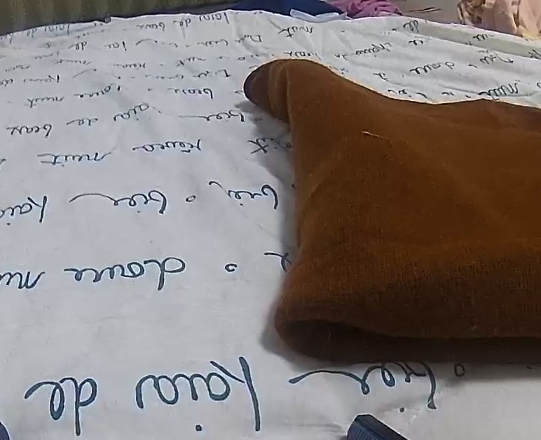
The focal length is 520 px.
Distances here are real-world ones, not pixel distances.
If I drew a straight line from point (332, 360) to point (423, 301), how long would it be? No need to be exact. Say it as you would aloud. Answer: four centimetres
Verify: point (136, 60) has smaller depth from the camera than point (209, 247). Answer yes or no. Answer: no
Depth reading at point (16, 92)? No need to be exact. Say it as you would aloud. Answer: forty-three centimetres
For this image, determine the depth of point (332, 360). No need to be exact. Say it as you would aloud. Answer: seventeen centimetres
